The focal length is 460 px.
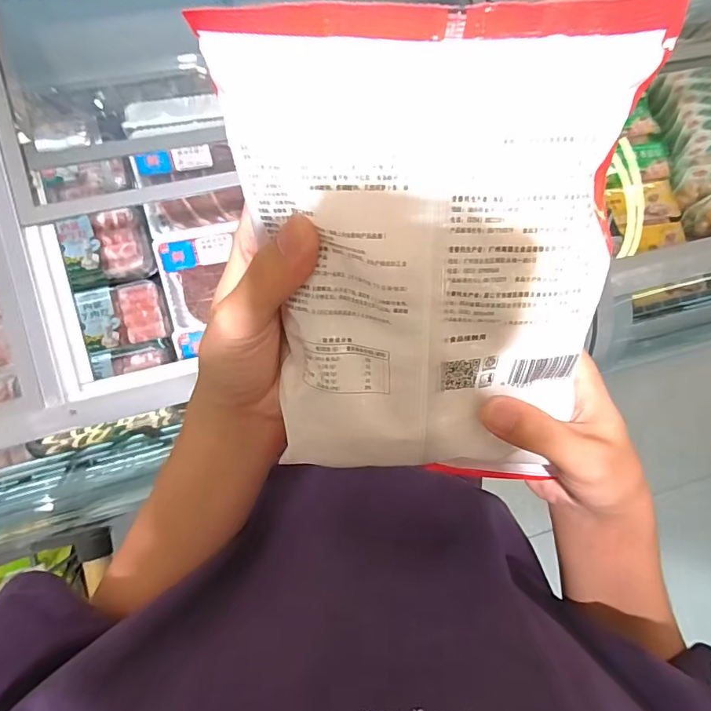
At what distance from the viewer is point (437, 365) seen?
0.688 ft

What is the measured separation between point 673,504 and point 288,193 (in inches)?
74.11

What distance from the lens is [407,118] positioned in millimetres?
173

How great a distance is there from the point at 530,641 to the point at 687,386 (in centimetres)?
163.5

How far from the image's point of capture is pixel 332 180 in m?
0.183

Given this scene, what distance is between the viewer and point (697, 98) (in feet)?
3.697

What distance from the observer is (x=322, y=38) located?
17.3 centimetres

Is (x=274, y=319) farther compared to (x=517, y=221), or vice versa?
(x=274, y=319)

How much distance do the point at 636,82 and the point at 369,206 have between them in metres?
0.112

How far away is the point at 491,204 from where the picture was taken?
0.176 meters

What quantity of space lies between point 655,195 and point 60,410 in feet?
4.317

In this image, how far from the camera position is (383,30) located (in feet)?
0.560

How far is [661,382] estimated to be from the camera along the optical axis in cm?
148.2

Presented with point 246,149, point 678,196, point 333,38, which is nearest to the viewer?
point 333,38

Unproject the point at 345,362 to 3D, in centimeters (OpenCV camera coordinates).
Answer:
(-0.4, 0.4, 22.1)

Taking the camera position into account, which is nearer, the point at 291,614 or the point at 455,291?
the point at 455,291

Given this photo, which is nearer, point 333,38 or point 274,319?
point 333,38

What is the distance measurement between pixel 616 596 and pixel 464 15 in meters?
0.337

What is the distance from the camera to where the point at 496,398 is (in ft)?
0.737

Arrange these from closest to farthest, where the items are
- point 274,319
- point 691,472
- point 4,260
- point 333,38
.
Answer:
point 333,38, point 274,319, point 4,260, point 691,472

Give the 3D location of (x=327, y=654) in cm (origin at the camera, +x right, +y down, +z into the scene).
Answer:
(-1.3, 14.5, 21.4)

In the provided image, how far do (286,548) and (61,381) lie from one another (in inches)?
17.19

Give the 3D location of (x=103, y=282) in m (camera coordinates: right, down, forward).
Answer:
(-0.448, -0.127, 0.860)
